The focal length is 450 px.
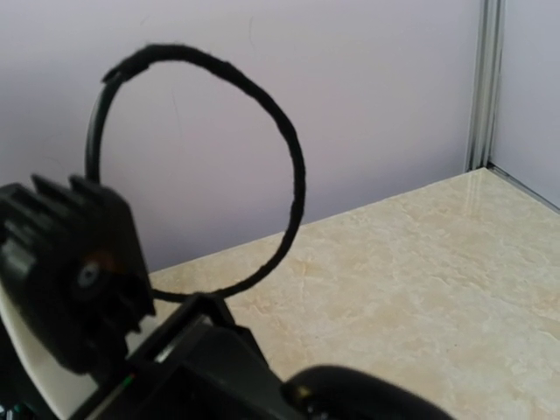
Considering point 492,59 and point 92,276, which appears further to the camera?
point 492,59

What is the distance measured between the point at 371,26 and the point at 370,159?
220 millimetres

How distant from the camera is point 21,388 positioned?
7.67 inches

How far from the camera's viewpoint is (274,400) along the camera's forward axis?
131mm

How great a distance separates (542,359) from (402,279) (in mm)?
196

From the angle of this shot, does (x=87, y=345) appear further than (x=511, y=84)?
No

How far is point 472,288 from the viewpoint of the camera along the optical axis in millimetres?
527

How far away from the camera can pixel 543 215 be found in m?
0.630

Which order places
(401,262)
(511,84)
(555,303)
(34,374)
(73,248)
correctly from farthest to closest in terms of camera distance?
(511,84)
(401,262)
(555,303)
(34,374)
(73,248)

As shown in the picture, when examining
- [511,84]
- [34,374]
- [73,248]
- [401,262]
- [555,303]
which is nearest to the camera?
[73,248]

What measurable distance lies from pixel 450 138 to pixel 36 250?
2.627 ft

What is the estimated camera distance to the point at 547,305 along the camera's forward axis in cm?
48.3

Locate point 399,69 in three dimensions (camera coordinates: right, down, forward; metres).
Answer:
(0.195, -0.222, 0.673)

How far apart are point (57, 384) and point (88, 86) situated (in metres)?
0.467

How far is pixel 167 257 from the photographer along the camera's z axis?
68.3 centimetres

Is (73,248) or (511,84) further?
(511,84)

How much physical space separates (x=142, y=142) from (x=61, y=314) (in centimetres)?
50.9

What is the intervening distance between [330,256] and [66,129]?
0.390 meters

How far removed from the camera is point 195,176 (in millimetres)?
634

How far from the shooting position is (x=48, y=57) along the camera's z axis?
485 mm

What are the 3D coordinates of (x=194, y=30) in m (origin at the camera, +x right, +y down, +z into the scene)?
(-0.102, -0.227, 0.535)

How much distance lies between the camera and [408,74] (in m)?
0.684

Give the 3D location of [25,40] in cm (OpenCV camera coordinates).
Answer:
(-29.4, -20.0, 46.6)
